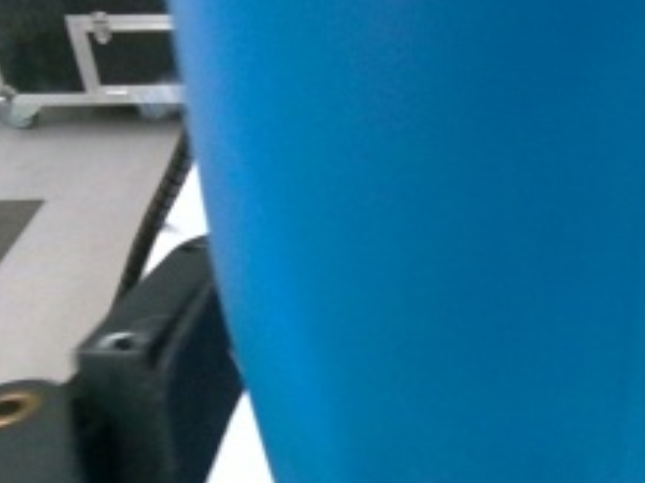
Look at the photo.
How far is the blue bottle at <546, 216> from me, looking through this camera? Give it in cm. Reply in plain English.
The depth of the blue bottle at <546, 216> is 4.2 cm.
Distance, the spot at <369, 157> to the spot at <145, 419>? Give it in cm. Reply in plain English.
The Euclidean distance from the spot at <369, 157> to the spot at <145, 419> measures 4.6 cm.
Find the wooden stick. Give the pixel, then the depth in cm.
I don't see a wooden stick.
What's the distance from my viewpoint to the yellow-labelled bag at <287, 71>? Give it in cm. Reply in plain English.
No yellow-labelled bag in view, so I can't say.
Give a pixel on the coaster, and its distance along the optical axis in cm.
I don't see a coaster.
